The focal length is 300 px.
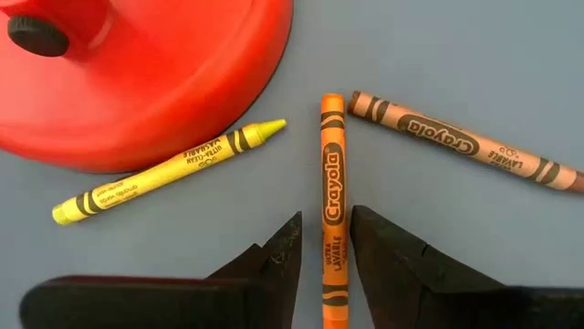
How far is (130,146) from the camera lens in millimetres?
90

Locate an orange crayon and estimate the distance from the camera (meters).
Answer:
[332, 174], 0.095 meters

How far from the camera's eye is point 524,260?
94 millimetres

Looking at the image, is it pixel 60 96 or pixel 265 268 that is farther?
pixel 60 96

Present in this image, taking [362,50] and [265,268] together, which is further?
[362,50]

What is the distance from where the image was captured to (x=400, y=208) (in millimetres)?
99

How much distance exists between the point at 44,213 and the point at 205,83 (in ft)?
0.265

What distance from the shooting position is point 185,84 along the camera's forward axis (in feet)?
0.283

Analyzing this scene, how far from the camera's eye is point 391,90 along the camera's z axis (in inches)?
4.16

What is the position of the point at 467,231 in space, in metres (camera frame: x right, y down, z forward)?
(0.057, 0.021, 0.096)

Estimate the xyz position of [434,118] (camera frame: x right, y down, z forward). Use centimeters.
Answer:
(4.9, -1.7, 10.3)

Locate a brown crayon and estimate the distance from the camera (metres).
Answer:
[461,142], 0.096 metres

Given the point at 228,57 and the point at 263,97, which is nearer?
the point at 228,57

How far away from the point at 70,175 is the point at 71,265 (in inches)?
1.28

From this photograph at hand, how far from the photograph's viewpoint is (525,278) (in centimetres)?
9.3

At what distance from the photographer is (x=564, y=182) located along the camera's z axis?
93mm

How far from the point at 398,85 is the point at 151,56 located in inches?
3.24

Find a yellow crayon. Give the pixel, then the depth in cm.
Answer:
(169, 171), 10.2 cm

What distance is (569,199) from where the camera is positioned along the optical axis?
95mm

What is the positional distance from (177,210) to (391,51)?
0.097 metres
